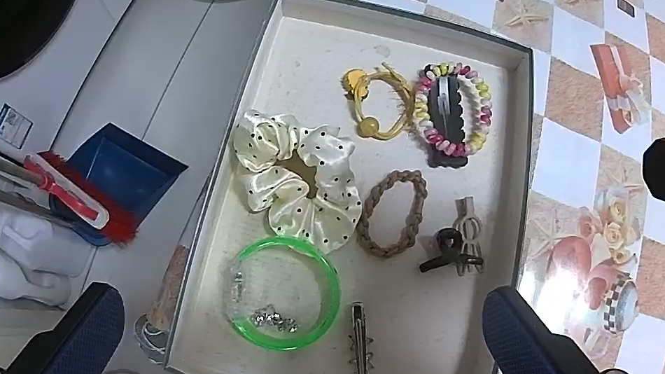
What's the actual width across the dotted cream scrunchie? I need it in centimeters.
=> 8.5 centimetres
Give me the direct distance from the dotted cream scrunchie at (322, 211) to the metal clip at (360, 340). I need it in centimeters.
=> 9.1 centimetres
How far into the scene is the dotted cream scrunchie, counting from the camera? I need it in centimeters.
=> 28.7 centimetres
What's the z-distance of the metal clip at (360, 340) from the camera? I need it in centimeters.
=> 26.8 centimetres
